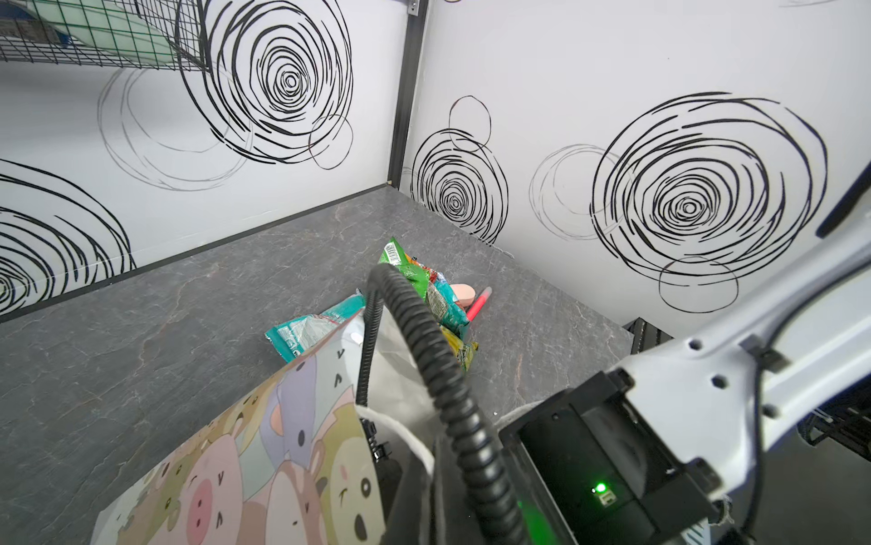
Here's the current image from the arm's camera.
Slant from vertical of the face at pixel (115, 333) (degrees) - 90 deg
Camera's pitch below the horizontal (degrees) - 38 deg
